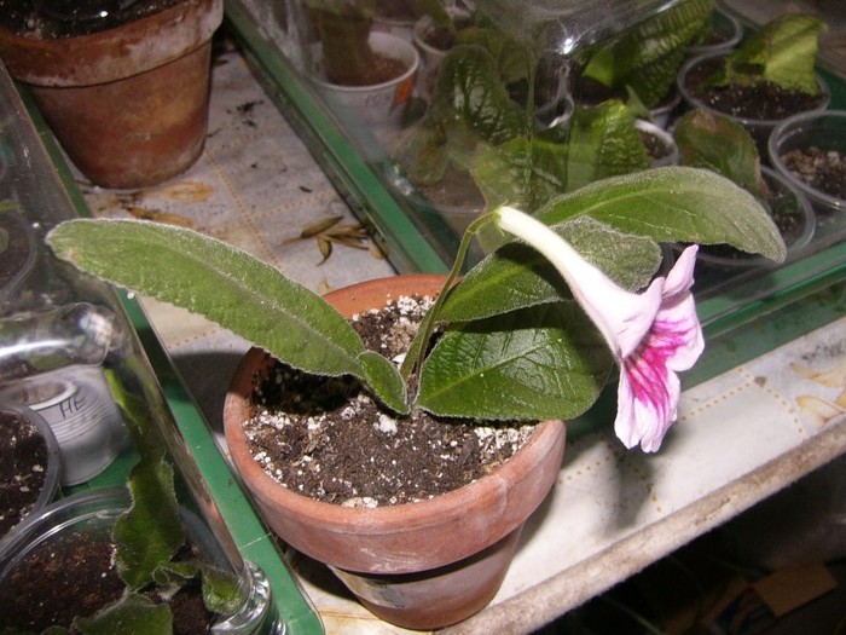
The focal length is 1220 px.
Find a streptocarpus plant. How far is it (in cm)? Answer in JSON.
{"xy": [496, 307], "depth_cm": 31.8}
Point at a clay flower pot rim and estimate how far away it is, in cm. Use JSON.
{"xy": [398, 511], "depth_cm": 31.8}
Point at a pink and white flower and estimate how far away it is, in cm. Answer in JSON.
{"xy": [630, 328], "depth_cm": 27.4}
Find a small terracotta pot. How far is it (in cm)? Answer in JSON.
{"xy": [410, 536], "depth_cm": 32.1}
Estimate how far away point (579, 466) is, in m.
0.438
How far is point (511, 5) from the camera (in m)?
0.394
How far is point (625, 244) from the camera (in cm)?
29.9
